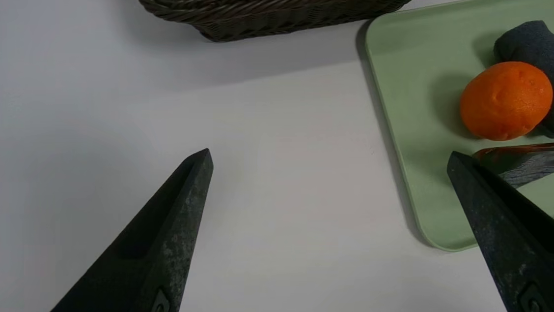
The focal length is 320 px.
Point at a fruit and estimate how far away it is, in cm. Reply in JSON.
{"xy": [506, 99], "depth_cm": 28.2}
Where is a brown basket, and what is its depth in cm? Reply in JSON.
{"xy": [229, 15], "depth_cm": 25.4}
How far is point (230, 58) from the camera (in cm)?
34.9
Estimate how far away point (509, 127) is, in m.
0.294
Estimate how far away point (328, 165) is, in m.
0.333
